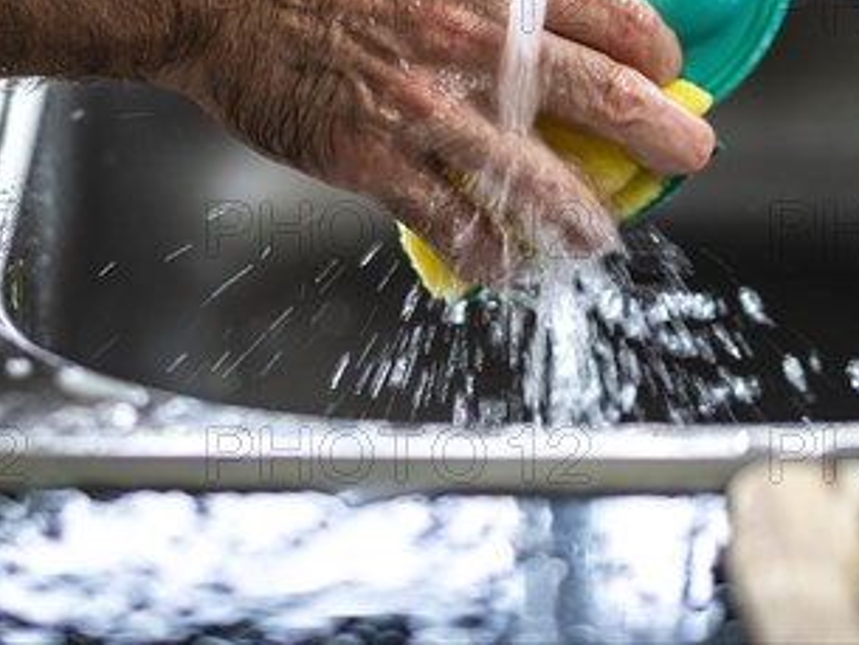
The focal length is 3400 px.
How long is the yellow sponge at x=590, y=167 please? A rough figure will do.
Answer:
~97 mm
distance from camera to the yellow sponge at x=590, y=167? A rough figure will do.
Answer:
~980 mm
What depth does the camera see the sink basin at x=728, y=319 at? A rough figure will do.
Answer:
~1177 mm
